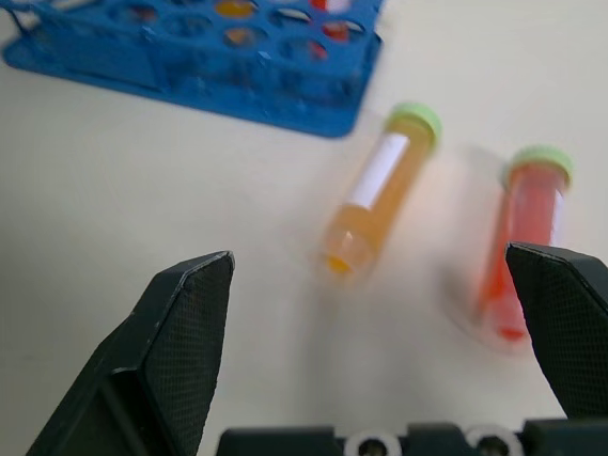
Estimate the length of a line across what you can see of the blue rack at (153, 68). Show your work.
Actual span ≈ 23.0 cm
Edges: (21, 68), (373, 68)
Apparent span = 373 - 21 = 352 px
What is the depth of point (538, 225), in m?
0.195
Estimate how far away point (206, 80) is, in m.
0.256
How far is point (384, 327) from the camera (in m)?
0.188
